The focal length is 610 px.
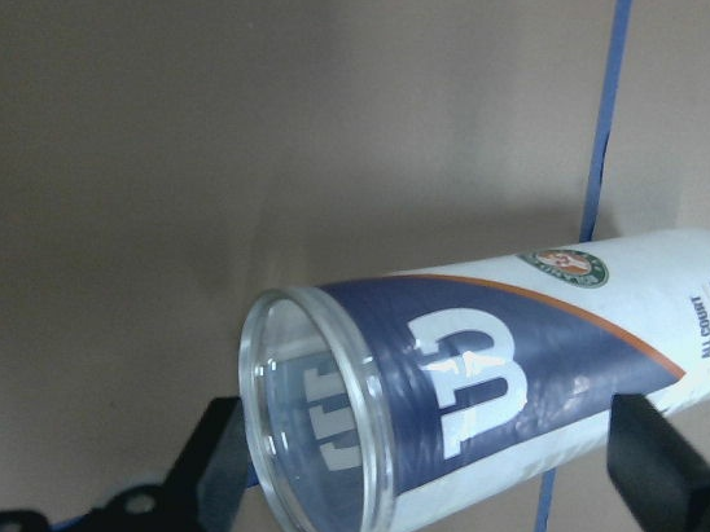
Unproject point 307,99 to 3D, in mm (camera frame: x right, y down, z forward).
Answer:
(-14, -50, 183)

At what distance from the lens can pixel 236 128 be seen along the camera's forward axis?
17.4 centimetres

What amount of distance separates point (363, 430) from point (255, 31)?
0.111 m

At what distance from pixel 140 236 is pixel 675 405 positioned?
18.6cm

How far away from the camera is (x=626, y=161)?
0.272 meters

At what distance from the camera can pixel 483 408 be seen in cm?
15.1

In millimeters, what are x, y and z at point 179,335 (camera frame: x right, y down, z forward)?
(-52, 21, 182)

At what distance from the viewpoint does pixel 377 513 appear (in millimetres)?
138

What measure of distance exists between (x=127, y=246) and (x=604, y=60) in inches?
7.82

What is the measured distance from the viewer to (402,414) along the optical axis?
0.139m

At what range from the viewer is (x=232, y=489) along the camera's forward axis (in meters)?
0.119

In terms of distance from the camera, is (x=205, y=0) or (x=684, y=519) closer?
(x=684, y=519)

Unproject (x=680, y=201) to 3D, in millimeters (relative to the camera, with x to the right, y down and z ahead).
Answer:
(167, -33, 303)

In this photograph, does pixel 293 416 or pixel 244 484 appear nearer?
pixel 244 484

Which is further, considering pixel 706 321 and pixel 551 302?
pixel 706 321

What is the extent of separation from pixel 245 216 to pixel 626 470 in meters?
0.121

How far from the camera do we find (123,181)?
0.162 meters

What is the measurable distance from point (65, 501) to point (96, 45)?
126mm

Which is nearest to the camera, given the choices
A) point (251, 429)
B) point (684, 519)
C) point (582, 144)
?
point (684, 519)

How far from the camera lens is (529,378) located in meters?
0.161

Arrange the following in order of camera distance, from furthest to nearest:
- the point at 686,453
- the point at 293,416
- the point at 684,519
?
the point at 293,416, the point at 686,453, the point at 684,519

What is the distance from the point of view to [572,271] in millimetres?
193

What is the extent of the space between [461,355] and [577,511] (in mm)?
237
